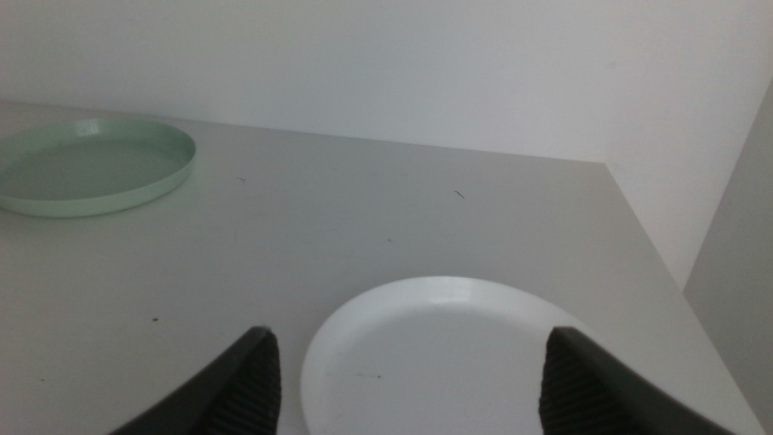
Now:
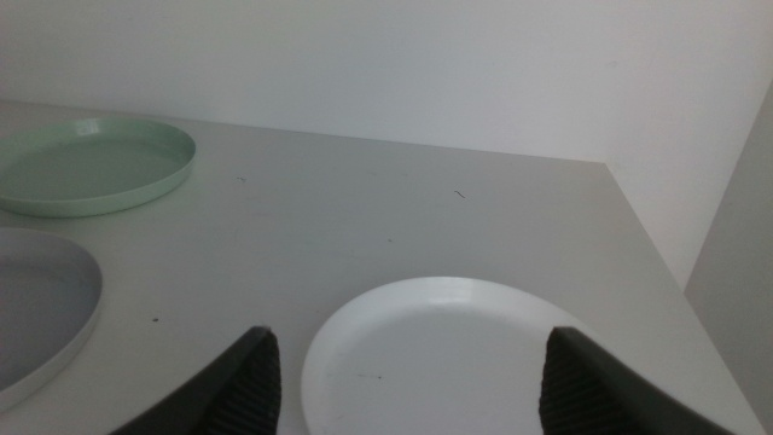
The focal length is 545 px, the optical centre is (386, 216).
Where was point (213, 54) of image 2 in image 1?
[212, 55]
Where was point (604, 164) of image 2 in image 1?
[603, 165]
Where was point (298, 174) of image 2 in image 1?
[298, 174]
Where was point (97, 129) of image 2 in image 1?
[97, 130]
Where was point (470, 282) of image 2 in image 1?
[469, 281]
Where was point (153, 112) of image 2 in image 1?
[153, 113]
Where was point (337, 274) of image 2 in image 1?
[337, 274]
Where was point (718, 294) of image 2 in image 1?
[717, 294]
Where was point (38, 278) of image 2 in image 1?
[37, 278]
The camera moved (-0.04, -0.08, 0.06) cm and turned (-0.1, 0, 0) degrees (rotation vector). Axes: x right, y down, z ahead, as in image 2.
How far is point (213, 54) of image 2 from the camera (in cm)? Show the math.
Same point in image 1: (212, 55)
Lens distortion: small
Corrected for the turn = (212, 55) rotated by (0.1, 0, 0) degrees = (212, 54)
Parallax in x = 212 - 213 = -1 px, too small to triangulate
Depth ≈ 62.9 cm
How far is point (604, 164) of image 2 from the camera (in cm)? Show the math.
Same point in image 1: (603, 165)
Lens distortion: small
Corrected for the turn = (603, 165) rotated by (0.1, 0, 0) degrees = (603, 164)
Parallax in x = 603 - 604 = -1 px, too small to triangulate
Depth ≈ 65.4 cm
